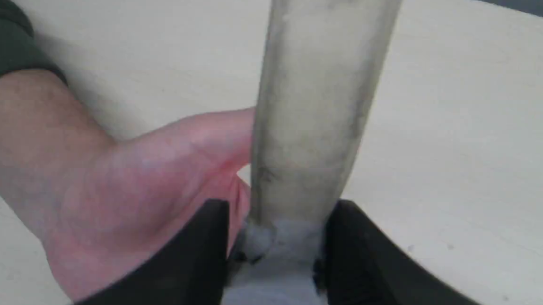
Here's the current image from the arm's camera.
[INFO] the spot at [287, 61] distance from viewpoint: 9 centimeters.
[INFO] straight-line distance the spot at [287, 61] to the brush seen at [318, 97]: 1 centimeter.
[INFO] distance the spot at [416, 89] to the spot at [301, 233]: 23 centimeters.
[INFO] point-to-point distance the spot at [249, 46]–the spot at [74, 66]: 13 centimeters.
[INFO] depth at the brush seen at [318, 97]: 10 centimeters.
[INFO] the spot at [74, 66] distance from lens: 31 centimeters.
